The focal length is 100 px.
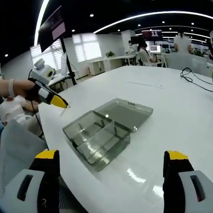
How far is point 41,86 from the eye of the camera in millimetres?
240

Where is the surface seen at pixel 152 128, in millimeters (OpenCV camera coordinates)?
(128, 63, 244)

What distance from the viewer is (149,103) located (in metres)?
0.353

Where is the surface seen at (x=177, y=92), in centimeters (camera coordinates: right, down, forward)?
(34.2, -6.8, 37.3)

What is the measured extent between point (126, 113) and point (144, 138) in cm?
9.5

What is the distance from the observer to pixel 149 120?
0.274 m

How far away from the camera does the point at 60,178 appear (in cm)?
16.5

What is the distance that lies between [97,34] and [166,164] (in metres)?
6.020

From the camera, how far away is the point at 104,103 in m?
0.436

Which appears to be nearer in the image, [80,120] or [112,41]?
[80,120]

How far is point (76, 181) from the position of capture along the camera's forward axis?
0.519ft

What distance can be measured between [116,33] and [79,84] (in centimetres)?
609.9

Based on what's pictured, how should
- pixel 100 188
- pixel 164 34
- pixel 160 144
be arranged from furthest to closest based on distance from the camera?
pixel 164 34 > pixel 160 144 > pixel 100 188

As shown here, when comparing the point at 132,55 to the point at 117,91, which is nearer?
the point at 117,91

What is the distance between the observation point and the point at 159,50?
1.994m

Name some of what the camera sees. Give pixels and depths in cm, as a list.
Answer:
- box [98,135]: 21.5 cm
- loose dividers [141,176]: 14.3 cm

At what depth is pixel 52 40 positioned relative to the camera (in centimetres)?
70.7

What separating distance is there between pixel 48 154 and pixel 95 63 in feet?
16.041
